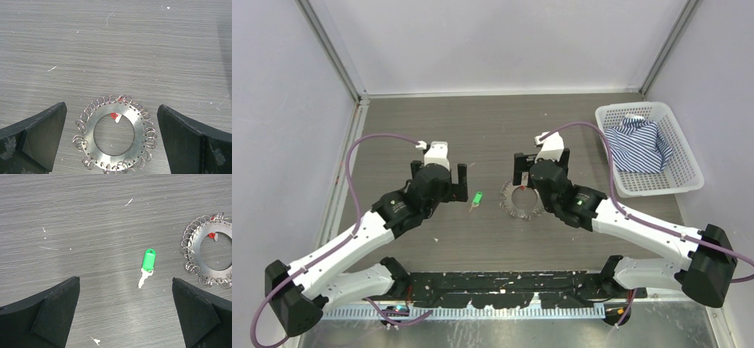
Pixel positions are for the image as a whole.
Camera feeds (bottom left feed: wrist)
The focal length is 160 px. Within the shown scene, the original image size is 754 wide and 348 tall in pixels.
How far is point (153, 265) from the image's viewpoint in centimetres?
32.2

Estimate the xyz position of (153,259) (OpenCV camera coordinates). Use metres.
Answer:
(0.079, -0.003, 0.319)

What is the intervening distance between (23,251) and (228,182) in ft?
1.576

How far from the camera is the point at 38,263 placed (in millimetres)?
320

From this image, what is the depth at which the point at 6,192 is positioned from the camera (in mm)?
339

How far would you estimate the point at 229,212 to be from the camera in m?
0.340

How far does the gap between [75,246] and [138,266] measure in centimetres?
13.5

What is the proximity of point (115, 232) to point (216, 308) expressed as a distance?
0.275 metres

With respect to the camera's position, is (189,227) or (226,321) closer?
(226,321)

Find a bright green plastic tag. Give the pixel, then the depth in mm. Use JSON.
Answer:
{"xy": [148, 262], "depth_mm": 317}

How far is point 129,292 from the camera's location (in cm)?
31.5

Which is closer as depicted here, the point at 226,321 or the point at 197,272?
the point at 226,321

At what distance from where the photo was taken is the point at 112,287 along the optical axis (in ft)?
1.037

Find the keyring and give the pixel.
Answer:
(194, 248)

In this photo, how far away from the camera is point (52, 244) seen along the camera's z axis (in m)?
0.326

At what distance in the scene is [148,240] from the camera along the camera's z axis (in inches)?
12.96

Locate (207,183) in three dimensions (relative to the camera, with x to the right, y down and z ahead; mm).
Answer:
(213, -182, 348)

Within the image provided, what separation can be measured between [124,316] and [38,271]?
0.189 m
